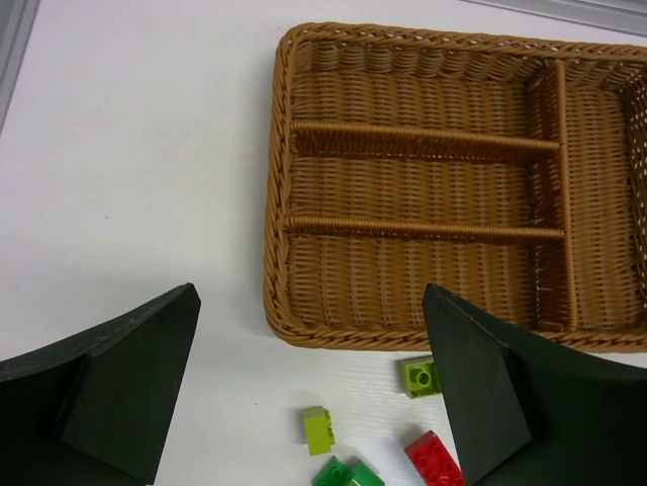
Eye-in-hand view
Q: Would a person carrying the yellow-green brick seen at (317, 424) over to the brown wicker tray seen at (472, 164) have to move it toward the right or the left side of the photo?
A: right
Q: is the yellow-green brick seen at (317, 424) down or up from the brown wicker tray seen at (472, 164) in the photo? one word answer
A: down
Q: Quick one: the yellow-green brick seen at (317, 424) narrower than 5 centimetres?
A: yep
